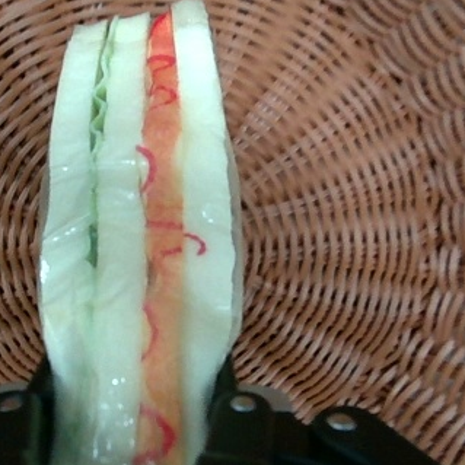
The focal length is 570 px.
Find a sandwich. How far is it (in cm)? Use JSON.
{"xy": [142, 258], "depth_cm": 13.4}
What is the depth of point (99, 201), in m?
0.138
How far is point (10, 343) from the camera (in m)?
0.232
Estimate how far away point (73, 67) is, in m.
0.156
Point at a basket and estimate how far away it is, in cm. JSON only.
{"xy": [416, 114], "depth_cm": 21.5}
